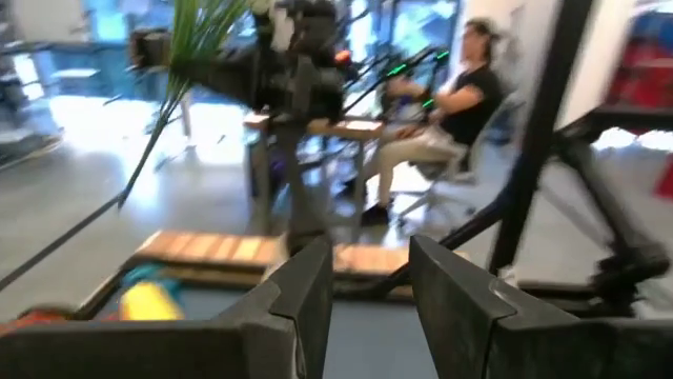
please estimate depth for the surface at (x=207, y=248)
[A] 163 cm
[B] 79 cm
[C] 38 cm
B
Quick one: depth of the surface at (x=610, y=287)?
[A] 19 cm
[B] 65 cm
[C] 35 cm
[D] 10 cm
B
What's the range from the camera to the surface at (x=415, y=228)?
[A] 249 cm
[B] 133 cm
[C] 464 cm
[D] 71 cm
A
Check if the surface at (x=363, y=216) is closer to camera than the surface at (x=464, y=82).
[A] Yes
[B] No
B
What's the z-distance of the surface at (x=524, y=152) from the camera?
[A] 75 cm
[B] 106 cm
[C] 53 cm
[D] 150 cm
C
